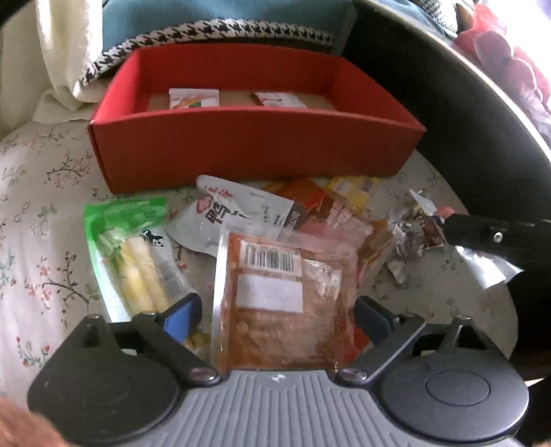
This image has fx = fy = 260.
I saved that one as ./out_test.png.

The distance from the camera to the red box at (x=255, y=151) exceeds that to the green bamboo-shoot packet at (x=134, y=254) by 0.031 m.
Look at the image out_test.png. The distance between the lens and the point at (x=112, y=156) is 0.142 m.
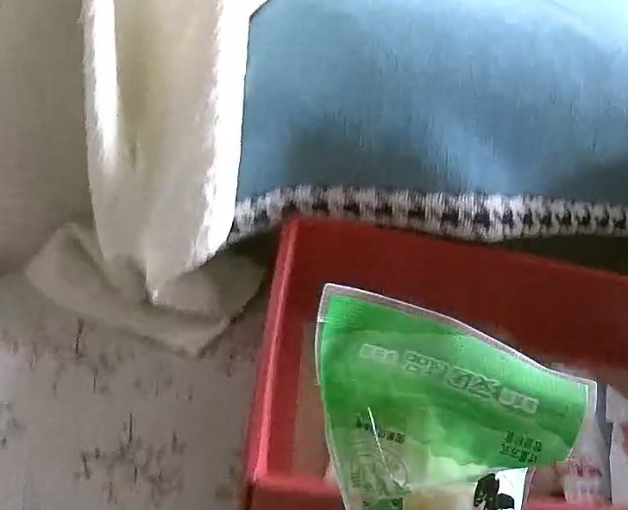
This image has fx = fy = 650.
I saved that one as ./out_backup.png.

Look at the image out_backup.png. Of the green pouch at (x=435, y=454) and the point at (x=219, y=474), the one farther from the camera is the point at (x=219, y=474).
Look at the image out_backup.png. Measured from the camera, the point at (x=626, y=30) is 0.421 m away.
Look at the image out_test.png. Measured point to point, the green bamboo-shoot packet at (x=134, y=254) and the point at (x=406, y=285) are 0.213 m apart.
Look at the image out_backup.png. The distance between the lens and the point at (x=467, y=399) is 0.138 m.
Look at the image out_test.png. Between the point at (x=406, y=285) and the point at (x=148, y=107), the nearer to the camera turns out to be the point at (x=406, y=285).
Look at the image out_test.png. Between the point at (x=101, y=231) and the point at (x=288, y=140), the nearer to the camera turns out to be the point at (x=101, y=231).
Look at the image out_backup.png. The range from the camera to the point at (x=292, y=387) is 0.340 m.
